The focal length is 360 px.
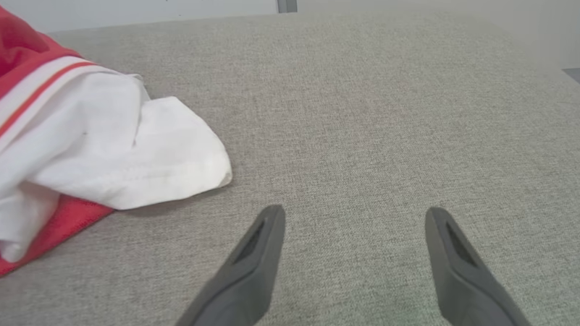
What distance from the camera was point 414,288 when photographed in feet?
0.480

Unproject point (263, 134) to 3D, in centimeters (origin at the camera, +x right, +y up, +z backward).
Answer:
(-1.5, 1.6, -21.3)

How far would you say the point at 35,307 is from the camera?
6.02 inches

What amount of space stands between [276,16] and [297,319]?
29.1cm

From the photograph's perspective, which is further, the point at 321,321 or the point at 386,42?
the point at 386,42

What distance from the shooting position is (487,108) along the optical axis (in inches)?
8.95

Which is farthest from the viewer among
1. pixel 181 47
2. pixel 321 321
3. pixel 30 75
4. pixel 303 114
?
pixel 181 47

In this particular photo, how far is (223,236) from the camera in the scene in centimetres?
16.8

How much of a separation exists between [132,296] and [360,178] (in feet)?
0.372

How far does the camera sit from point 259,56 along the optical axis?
0.285 metres

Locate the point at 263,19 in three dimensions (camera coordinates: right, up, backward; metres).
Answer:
(-0.024, 0.137, -0.345)

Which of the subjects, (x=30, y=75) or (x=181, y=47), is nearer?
(x=30, y=75)

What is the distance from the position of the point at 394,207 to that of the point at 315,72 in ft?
0.434

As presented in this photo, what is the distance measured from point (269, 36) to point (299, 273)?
0.224 meters

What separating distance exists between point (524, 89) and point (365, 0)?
0.456m

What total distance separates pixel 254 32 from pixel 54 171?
20.8cm

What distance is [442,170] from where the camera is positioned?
0.612ft

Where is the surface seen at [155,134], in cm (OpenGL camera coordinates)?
(-6.6, 1.4, -19.0)

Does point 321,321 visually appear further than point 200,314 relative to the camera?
Yes

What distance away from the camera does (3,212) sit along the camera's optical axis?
0.491ft

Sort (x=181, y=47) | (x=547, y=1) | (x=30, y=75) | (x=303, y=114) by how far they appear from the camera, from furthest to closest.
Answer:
(x=547, y=1) → (x=181, y=47) → (x=303, y=114) → (x=30, y=75)

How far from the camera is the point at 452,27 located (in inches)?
13.45

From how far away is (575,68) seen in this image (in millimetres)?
768
